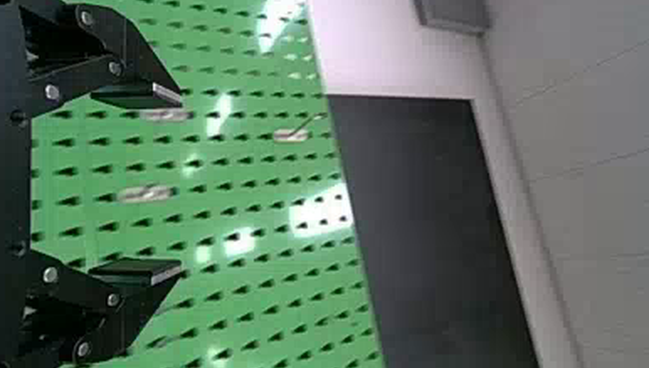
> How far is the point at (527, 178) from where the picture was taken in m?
1.333 m
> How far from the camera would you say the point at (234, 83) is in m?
0.775 m
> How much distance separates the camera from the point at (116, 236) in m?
0.605 m
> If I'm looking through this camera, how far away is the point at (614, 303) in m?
1.125 m
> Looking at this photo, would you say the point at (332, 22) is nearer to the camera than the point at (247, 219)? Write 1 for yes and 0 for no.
0
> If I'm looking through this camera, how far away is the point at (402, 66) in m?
1.186 m
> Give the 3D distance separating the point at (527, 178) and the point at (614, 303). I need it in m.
0.481 m
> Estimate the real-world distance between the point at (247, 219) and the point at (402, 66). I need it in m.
0.773 m
